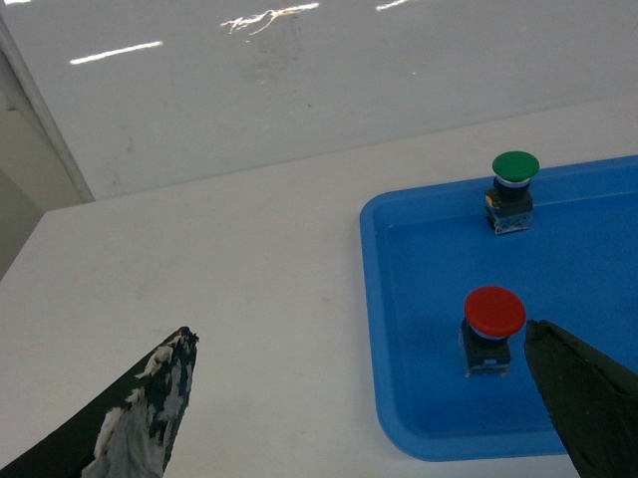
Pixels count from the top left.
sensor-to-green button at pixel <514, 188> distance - 350 millimeters
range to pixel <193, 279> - 439 millimeters
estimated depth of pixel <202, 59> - 519 millimeters
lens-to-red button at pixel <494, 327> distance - 251 millimeters
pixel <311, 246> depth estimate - 437 millimeters
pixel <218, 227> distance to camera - 492 millimeters
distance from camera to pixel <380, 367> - 294 millimeters
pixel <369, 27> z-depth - 500 millimeters
